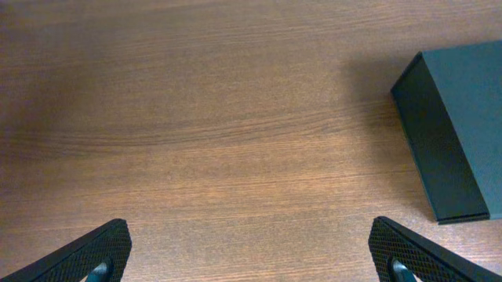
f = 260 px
the box @ <463, 124> left or right of hand: right
forward reach from the gripper tips to the box @ <463, 124>: 16.1 cm
